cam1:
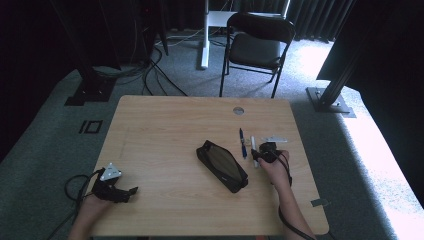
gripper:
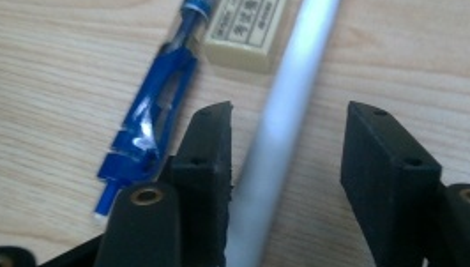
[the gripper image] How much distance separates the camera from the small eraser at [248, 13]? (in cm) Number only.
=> 12.8
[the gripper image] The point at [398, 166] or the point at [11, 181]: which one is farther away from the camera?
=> point at [11, 181]
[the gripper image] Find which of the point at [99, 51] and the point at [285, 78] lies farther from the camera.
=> point at [99, 51]
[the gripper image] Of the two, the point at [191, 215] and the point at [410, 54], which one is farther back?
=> point at [410, 54]
